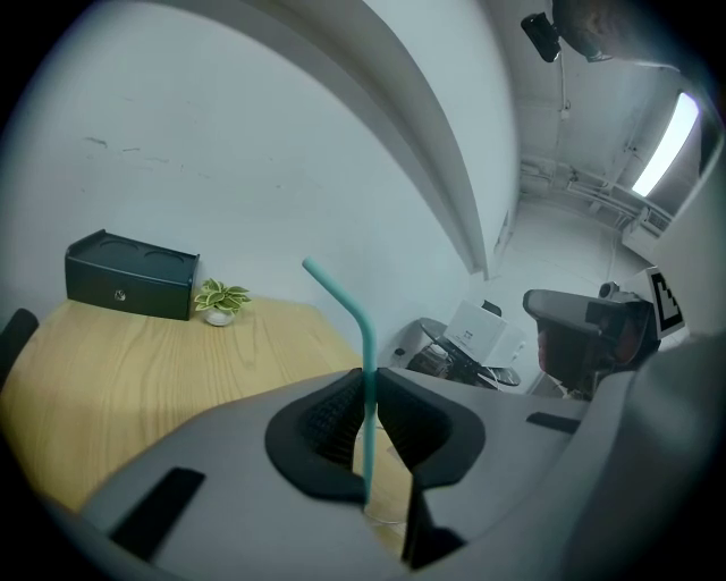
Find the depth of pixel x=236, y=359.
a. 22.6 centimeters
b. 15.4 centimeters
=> a
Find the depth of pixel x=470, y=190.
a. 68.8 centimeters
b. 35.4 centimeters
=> a
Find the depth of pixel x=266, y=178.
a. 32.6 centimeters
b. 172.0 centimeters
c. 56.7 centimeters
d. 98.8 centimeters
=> a
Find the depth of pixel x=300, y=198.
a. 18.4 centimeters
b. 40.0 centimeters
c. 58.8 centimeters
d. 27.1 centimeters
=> b
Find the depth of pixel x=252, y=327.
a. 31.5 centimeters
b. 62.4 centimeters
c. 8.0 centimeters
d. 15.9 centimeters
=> a
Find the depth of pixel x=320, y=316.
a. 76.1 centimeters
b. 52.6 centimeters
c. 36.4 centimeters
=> b
